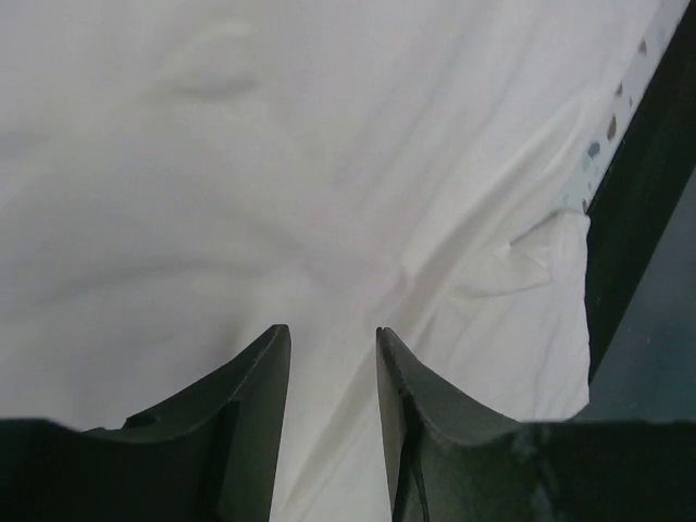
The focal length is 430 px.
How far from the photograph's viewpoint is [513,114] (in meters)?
0.270

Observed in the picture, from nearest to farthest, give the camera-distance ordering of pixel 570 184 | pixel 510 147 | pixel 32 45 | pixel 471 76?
1. pixel 32 45
2. pixel 471 76
3. pixel 510 147
4. pixel 570 184

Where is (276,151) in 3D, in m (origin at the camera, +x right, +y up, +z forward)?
(-0.036, 0.053, 0.197)

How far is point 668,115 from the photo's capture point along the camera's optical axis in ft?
1.174

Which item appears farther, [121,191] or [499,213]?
[499,213]

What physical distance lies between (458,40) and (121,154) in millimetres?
186

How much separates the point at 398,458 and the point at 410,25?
0.214 meters

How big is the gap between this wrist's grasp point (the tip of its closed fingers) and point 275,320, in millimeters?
75

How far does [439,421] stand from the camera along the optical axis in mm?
71

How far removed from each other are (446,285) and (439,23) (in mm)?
151

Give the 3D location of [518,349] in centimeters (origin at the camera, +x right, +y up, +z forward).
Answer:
(12.4, -6.5, 32.1)

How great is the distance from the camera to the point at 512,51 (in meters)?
0.259

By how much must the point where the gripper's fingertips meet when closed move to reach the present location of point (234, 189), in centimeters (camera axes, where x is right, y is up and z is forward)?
(-4.6, 5.8, 4.3)

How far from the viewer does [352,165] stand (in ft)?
0.720

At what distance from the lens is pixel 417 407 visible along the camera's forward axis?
0.079 m

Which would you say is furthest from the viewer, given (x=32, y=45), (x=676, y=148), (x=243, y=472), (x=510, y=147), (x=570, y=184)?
(x=676, y=148)

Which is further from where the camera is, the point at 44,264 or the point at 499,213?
the point at 499,213

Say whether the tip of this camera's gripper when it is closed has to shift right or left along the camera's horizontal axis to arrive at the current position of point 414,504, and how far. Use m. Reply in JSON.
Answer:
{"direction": "right", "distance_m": 0.017}

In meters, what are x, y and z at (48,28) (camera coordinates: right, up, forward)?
(-0.107, 0.082, 0.147)

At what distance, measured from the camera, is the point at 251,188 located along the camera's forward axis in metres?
0.195

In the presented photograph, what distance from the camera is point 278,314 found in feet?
0.709

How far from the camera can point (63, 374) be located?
17.2cm

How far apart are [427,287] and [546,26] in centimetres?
18.4

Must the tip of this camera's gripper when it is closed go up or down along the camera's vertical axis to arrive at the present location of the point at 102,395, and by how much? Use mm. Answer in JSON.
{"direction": "down", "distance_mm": 32}

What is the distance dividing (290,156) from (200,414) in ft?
0.489

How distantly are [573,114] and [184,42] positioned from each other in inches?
10.32

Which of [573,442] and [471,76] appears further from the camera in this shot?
[471,76]
